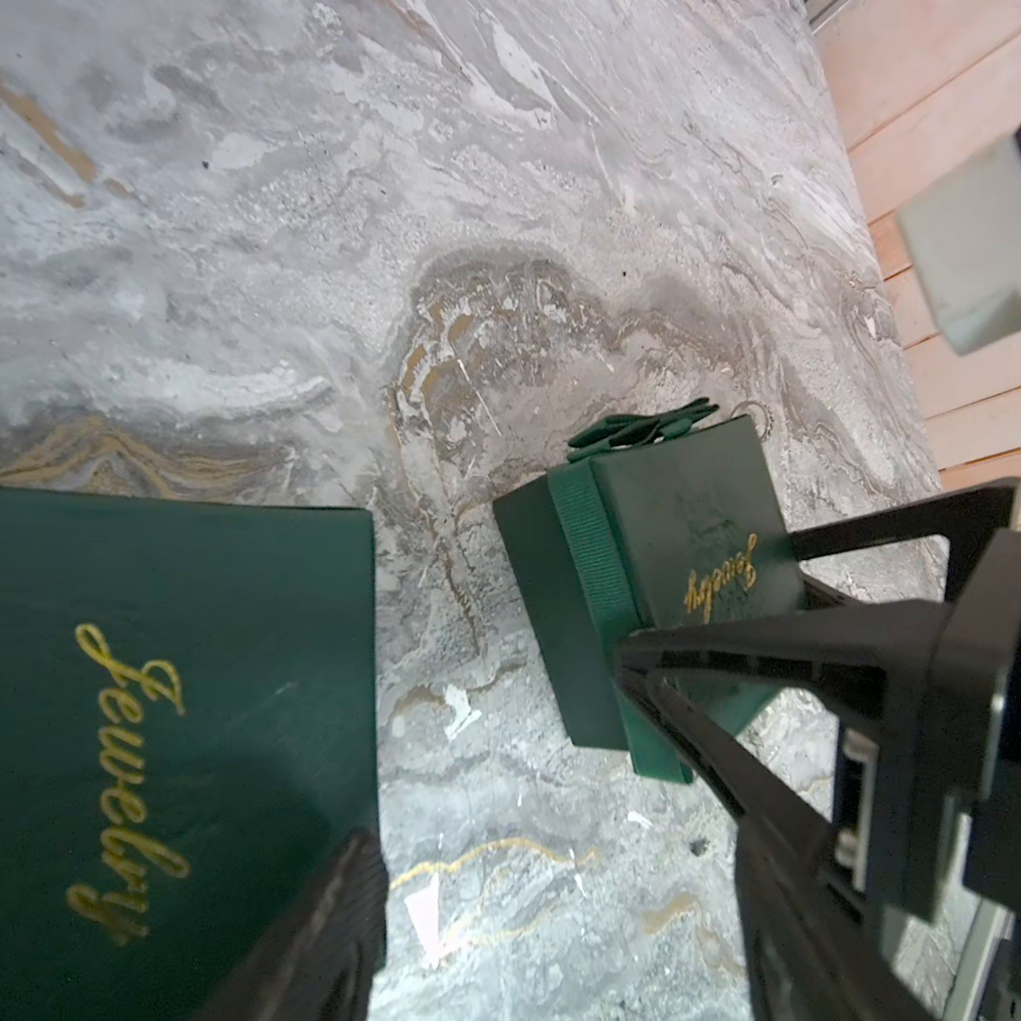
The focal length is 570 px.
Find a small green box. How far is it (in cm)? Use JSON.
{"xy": [644, 537], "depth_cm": 15.3}
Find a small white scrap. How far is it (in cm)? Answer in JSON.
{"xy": [457, 699], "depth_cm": 16.5}
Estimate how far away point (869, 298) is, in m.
0.473
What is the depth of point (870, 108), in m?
0.538
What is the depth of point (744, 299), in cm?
32.9
